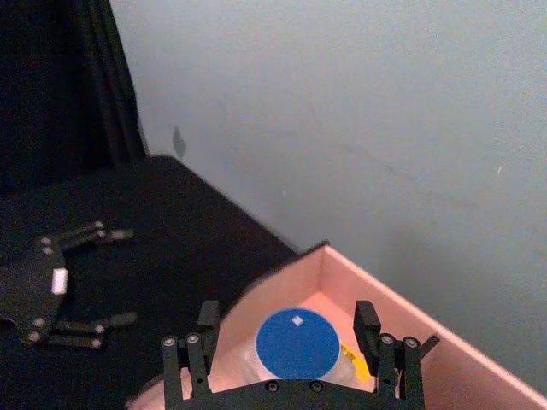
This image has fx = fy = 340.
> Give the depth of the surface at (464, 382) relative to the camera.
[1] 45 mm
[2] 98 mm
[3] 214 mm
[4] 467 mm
3
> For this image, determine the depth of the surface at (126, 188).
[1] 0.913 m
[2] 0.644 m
2
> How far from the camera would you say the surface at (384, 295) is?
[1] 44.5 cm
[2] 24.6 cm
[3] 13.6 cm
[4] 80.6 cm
2
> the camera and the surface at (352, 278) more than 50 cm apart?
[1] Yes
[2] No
2
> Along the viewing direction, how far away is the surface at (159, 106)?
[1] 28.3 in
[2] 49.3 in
1
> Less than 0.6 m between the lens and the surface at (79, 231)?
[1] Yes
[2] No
1
